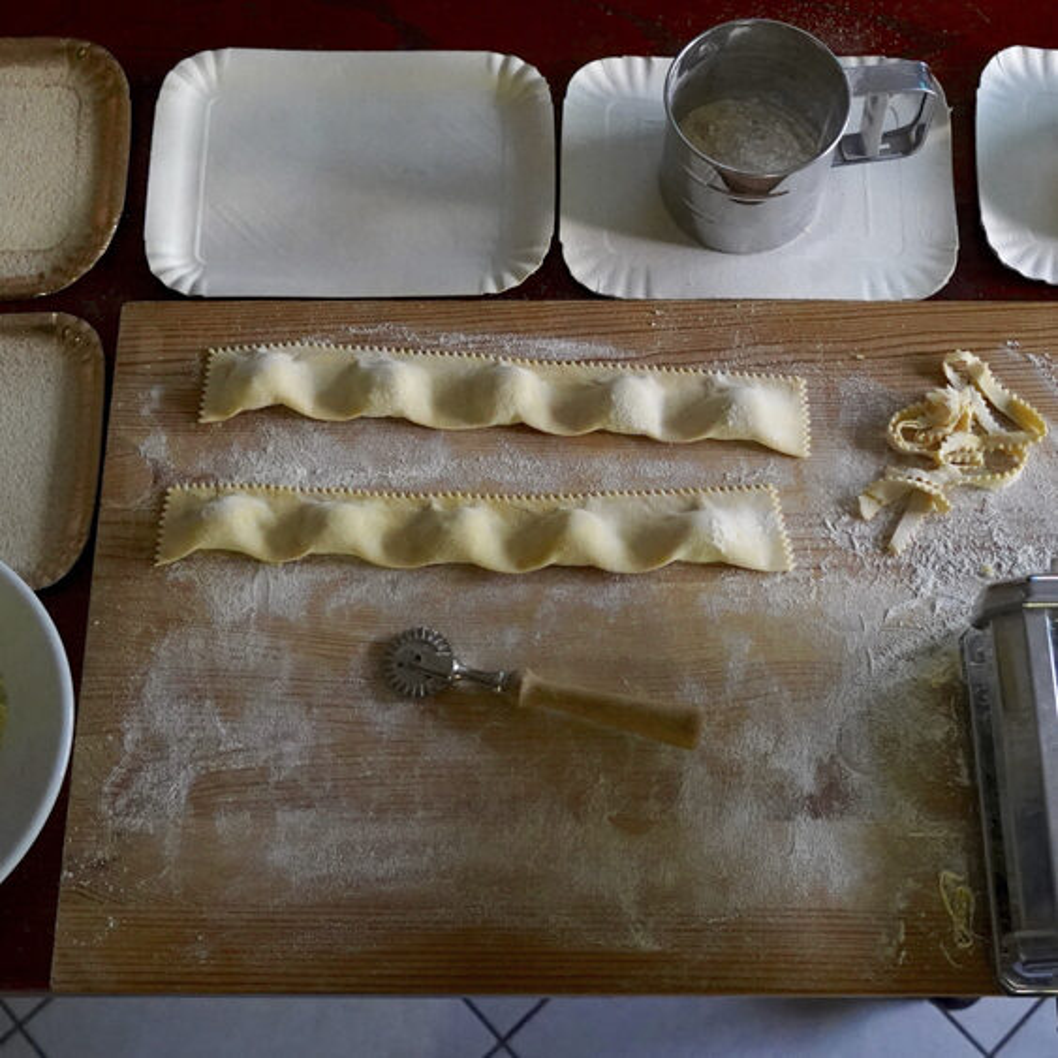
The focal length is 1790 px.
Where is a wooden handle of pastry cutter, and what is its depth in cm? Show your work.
Location: (613, 711)
Edges: (515, 686), (700, 731)
Apparent span = √((700 − 515)² + (731 − 686)²) = 190 px
True span ≈ 9.2 cm
Distance from the camera = focal length × true span ÷ apparent span = 1790 × 9.2 ÷ 190 = 86.7 cm
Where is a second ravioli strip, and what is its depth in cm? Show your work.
Location: (510, 393)
Edges: (205, 376), (803, 410)
Apparent span = √((803 − 205)² + (410 − 376)²) = 599 px
True span ≈ 31.5 cm
Distance from the camera = focal length × true span ÷ apparent span = 1790 × 31.5 ÷ 599 = 94.1 cm
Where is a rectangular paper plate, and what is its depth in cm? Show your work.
Location: (348, 173)
Edges: (149, 181), (551, 166)
Apparent span = √((551 − 149)² + (181 − 166)²) = 402 px
True span ≈ 22.7 cm
Distance from the camera = focal length × true span ÷ apparent span = 1790 × 22.7 ÷ 402 = 101.1 cm
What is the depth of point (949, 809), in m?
0.877
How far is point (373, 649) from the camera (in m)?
0.905
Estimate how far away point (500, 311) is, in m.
0.963
